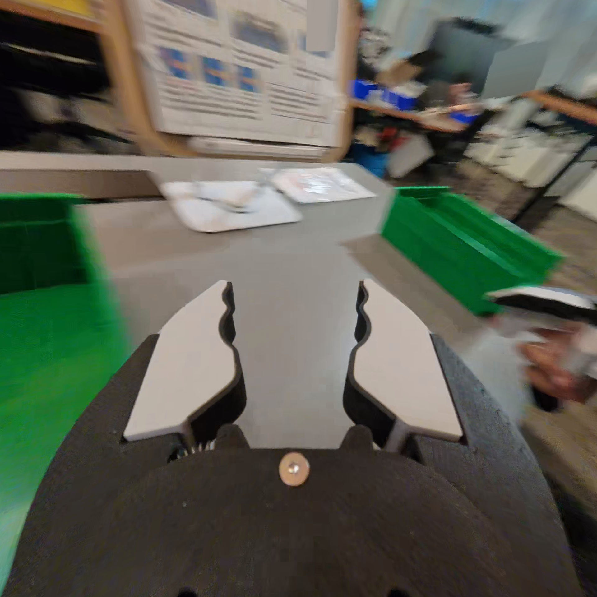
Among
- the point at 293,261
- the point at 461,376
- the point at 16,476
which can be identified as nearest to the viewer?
the point at 461,376

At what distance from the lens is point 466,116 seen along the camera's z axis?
3435mm

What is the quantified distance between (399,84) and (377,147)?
2.315ft

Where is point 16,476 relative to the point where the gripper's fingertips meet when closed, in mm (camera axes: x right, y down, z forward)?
(-199, 136, 33)

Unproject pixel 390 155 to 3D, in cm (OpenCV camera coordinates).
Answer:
(116.9, -182.5, 319.9)

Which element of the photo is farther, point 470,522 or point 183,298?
point 183,298

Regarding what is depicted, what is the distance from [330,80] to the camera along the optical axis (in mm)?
390

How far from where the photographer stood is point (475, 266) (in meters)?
0.431

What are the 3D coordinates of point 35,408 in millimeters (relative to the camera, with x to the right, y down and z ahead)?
(-215, 90, 205)

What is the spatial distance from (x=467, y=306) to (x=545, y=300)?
0.808 ft

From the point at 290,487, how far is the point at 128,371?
5.9 centimetres

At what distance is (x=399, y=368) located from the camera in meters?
0.075

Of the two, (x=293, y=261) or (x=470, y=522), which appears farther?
(x=293, y=261)

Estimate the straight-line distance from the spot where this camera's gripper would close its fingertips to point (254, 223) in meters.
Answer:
0.360

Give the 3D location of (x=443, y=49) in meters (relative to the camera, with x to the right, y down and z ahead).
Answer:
(2.740, -4.718, 4.742)

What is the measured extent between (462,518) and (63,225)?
0.344 metres

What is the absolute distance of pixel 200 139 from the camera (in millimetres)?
306

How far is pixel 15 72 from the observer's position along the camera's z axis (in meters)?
1.265

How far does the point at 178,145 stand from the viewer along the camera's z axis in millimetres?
304

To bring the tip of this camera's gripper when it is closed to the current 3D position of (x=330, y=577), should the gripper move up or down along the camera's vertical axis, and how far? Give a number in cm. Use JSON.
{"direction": "down", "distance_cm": 5.2}

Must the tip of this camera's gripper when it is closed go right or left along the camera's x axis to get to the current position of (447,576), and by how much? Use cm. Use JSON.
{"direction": "right", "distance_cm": 2.3}

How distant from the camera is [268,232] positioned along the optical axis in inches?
18.51

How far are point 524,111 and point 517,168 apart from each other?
104.7cm

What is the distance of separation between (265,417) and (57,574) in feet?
0.728

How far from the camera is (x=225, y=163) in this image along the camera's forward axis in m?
0.619

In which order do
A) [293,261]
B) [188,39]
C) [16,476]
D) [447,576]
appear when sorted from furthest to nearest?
[293,261] > [188,39] > [16,476] > [447,576]

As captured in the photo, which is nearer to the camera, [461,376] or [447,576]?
[447,576]
